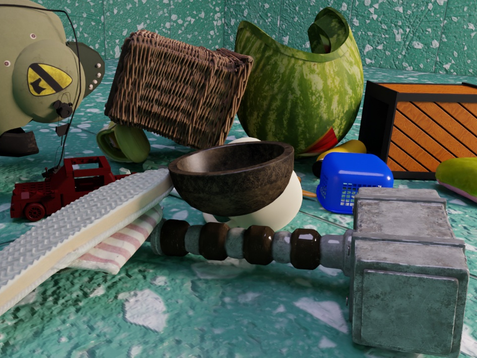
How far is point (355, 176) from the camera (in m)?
0.607
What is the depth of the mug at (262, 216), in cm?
54.2
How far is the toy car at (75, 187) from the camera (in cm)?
59.4
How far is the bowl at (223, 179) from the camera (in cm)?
44.8
